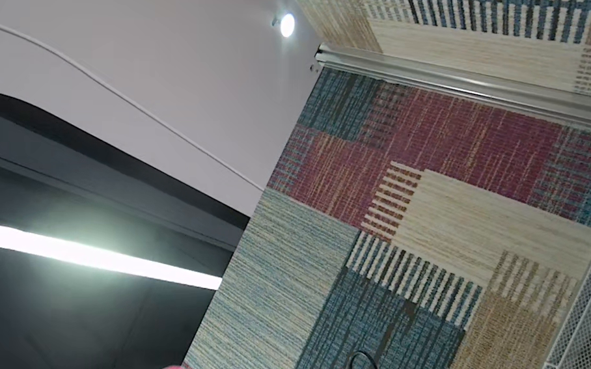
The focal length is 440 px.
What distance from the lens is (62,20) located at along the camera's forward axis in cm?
151.5

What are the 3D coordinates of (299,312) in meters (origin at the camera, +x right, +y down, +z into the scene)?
(0.001, 0.228, 0.846)

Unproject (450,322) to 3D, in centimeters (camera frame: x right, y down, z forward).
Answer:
(23.9, 20.9, 76.5)

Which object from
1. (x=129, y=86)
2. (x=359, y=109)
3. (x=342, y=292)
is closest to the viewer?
(x=342, y=292)

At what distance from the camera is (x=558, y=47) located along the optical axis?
678 mm

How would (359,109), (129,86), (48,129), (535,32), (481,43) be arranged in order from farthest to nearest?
(48,129), (129,86), (359,109), (481,43), (535,32)

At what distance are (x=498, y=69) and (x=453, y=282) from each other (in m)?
0.332

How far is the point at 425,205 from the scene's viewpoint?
828 mm

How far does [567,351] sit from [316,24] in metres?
0.636

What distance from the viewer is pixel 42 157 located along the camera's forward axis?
6.874 feet

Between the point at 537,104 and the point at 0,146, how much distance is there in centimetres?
209.9

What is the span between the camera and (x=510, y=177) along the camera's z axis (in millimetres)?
797

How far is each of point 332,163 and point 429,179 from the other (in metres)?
0.178

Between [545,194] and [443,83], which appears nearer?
[545,194]

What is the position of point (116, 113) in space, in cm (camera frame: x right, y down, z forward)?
(-80.0, -29.7, 185.5)

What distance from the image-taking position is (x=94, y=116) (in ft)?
5.782

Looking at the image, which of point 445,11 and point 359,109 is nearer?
point 445,11

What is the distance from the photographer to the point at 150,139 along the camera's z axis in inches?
81.72

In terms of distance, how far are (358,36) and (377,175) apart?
0.245 metres

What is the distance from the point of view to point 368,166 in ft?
2.890

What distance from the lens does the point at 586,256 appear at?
0.735m

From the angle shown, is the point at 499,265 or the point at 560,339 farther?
the point at 499,265

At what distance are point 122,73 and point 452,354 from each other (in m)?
1.622
